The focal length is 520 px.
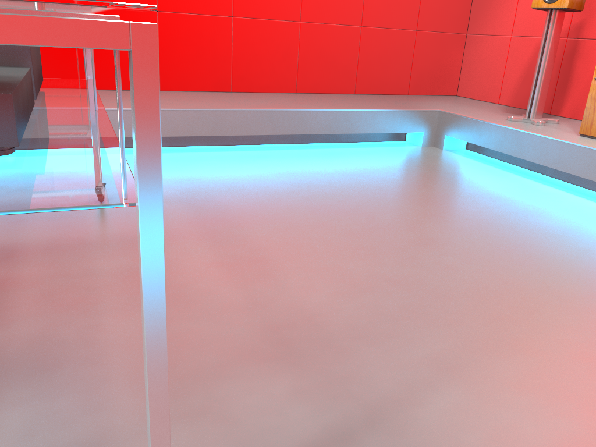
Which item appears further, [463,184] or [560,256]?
[463,184]

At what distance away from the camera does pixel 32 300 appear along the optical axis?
1.31 meters

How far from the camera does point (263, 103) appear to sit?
3.23 metres

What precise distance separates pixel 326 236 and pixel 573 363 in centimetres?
89

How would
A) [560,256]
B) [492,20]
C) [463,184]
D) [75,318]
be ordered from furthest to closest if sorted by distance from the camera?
[492,20]
[463,184]
[560,256]
[75,318]

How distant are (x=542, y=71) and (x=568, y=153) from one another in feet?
2.33

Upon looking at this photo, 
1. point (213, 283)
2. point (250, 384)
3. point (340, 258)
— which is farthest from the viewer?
point (340, 258)

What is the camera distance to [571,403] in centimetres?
105

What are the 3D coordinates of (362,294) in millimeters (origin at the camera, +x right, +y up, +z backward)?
(180, -199, -1443)

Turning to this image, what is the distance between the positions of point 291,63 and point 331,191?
5.71ft

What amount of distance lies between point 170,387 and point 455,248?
1149 millimetres

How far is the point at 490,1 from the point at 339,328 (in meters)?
3.65

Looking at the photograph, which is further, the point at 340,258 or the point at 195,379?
the point at 340,258

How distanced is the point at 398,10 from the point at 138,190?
12.8ft

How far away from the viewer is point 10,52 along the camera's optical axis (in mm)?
1117

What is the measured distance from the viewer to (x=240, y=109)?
2.93 meters

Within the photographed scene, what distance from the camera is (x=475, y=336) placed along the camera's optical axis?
1273 millimetres

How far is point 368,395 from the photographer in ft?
3.41

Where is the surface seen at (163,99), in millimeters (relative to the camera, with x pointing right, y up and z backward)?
(-815, 752, -3123)

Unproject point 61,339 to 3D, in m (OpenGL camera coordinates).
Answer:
(-0.53, -0.26, -1.15)

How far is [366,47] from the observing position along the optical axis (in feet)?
13.0

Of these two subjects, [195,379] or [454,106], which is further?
[454,106]

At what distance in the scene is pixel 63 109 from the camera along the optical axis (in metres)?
1.17
